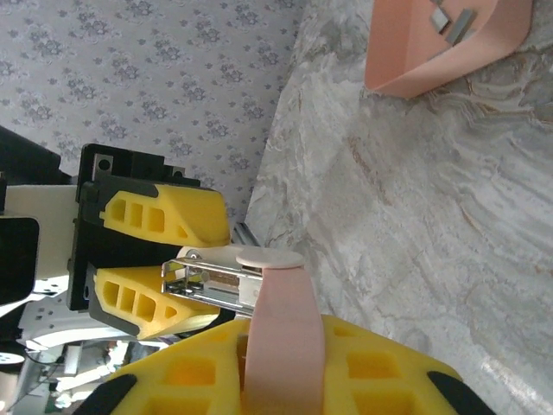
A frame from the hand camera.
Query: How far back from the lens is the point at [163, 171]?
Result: 21.1 cm
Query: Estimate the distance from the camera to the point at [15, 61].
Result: 56.6 cm
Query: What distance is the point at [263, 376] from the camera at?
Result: 6.6 cm
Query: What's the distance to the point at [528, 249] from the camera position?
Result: 20.2 cm
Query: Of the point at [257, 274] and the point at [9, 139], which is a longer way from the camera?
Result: The point at [9, 139]
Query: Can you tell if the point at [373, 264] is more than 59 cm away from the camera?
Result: No
